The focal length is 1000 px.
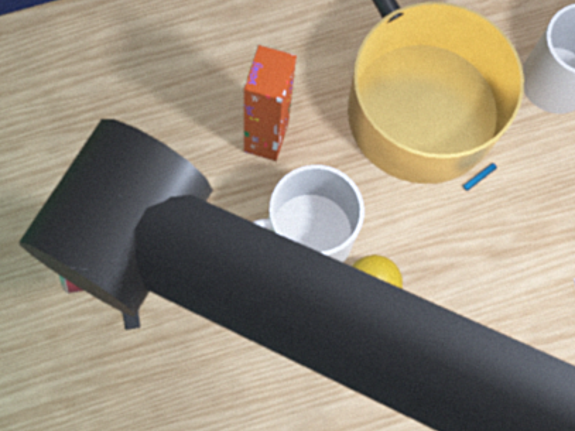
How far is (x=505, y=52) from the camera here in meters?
1.049

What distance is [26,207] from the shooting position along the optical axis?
1.065 meters

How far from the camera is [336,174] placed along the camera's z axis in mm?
992

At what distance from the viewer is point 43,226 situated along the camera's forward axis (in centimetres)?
55.7

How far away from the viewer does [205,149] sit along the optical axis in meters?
1.090

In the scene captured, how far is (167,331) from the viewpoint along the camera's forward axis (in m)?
1.035

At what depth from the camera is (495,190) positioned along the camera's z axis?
1091 mm

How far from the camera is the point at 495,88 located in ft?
3.624
